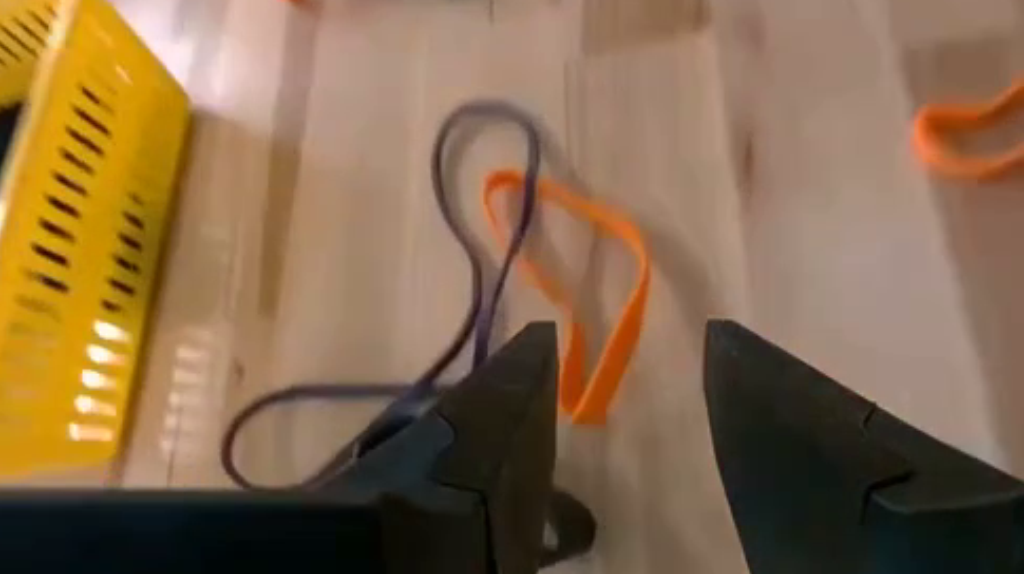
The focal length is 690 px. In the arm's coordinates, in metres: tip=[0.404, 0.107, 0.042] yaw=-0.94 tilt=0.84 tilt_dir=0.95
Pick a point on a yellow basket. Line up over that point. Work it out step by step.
Yellow basket: pixel (15, 368)
Spot straight below the gripper: (698, 411)
Offset right in the picture: about -0.156 m
Offset up in the picture: about 0.011 m
Picture right, in the arm's axes = (cos(yaw), sin(yaw)) = (cos(-0.94), sin(-0.94)) = (0.590, -0.808)
Picture up, in the arm's axes = (-sin(yaw), cos(yaw)) = (0.808, 0.590)
Move = offset right * picture right + offset up * picture up = -0.156 * (0.590, -0.808) + 0.011 * (0.808, 0.590) = (-0.083, 0.133) m
Goal = tip + move = (0.404, 0.107) + (-0.083, 0.133) = (0.321, 0.240) m
Length of the move = sqrt((-0.083)^2 + 0.133^2) = 0.157 m
Lined up before the move (within 0.02 m)? 0.157 >= 0.02, so no
